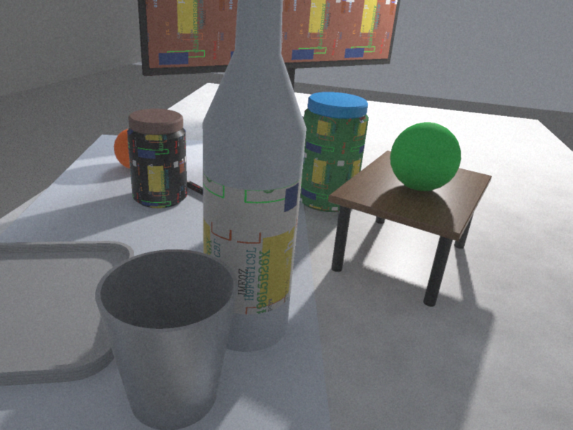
Between the cup at (168,357) and the jar at (331,145), the one closer to the camera is the cup.
The ball at (425,156) lies at roughly 18.2 inches from the camera.
In camera coordinates, the spot at pixel (401,386) has a depth of 15.2 inches.
Comparing how far the spot at pixel (324,199) and the spot at pixel (374,213) are from the camera, the nearer is the spot at pixel (374,213).
